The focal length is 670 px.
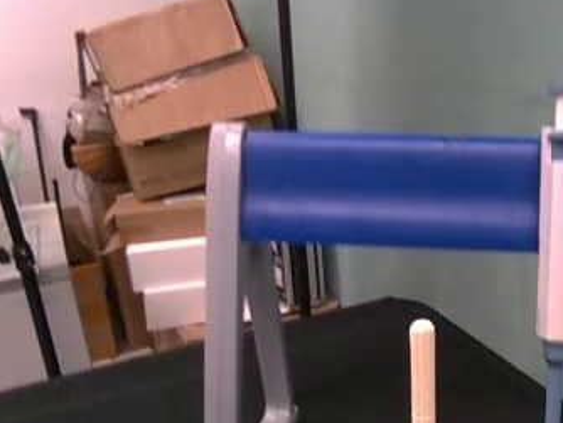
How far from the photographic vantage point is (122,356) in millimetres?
2179

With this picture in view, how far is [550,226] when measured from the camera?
1.150 feet

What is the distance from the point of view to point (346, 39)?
1458 millimetres

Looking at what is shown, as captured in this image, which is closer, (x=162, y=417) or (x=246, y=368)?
(x=162, y=417)

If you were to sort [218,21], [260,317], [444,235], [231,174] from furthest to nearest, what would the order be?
1. [218,21]
2. [260,317]
3. [231,174]
4. [444,235]

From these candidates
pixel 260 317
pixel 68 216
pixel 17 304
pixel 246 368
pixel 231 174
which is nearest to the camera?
pixel 231 174

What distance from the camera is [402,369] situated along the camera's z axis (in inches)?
25.48

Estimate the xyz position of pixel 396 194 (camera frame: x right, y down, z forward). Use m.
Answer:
(0.070, -0.010, 0.400)

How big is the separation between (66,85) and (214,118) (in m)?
1.001

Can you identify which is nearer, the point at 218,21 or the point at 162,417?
the point at 162,417

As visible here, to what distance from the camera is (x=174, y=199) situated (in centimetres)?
177.3

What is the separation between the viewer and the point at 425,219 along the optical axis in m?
0.396

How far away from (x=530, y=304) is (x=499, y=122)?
291mm

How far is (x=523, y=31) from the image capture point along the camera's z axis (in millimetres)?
932

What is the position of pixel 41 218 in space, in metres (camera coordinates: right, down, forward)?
(-0.480, 0.017, 1.432)

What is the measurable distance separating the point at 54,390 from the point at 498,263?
710mm

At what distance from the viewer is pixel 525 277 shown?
3.293 ft

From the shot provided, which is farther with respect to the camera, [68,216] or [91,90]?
[68,216]

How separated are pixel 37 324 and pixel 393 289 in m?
0.714

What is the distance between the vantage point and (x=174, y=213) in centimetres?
171.5

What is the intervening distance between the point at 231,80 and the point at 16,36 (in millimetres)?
1046

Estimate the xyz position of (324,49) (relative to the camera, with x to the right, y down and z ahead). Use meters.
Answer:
(0.103, -0.373, 1.570)

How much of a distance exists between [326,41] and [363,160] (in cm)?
120.2
